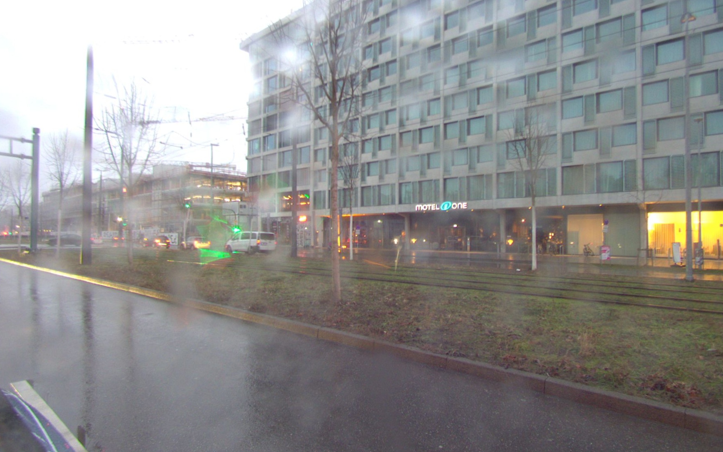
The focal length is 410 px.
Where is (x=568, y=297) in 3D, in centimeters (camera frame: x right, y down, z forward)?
(426, 143, 838)

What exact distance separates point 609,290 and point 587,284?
815 millimetres

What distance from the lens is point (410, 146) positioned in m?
45.1

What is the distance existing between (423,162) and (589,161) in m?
16.2

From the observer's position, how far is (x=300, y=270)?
50.2 feet

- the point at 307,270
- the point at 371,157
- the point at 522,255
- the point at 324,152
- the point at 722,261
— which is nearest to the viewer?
the point at 307,270

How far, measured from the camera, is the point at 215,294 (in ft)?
29.4

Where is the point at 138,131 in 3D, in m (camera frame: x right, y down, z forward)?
(-7.58, -3.13, 13.92)

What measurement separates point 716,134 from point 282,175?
51.5 meters

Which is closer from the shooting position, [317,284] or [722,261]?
[317,284]

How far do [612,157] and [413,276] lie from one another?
89.8 feet

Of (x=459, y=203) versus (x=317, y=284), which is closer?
(x=317, y=284)

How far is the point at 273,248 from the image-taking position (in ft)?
106

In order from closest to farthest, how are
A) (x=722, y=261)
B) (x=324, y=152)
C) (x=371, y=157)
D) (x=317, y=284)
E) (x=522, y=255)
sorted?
(x=317, y=284) → (x=722, y=261) → (x=522, y=255) → (x=371, y=157) → (x=324, y=152)

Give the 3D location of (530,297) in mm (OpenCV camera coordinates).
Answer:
(3494, 1422, 8398)

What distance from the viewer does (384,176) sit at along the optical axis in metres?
47.4

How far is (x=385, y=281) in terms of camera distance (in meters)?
11.5

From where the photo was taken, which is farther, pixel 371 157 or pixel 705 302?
pixel 371 157

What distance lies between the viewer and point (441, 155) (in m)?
42.4

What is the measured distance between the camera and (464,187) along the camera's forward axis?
4060cm

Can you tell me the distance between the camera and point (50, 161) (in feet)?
68.8

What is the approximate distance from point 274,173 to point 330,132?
5917cm

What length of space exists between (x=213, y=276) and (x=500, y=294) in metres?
9.09
